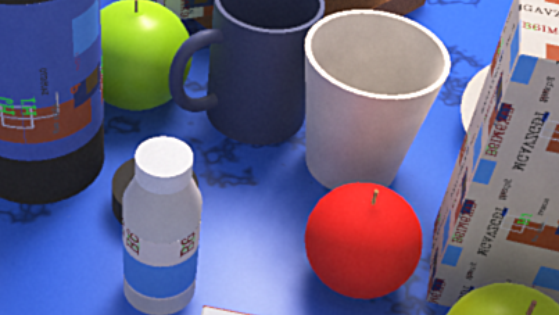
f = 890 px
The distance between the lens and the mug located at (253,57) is 23 inches.
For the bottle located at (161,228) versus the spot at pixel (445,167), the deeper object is the spot at pixel (445,167).
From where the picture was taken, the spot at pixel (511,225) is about 19 inches away.
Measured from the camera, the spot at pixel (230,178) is 24 inches away.
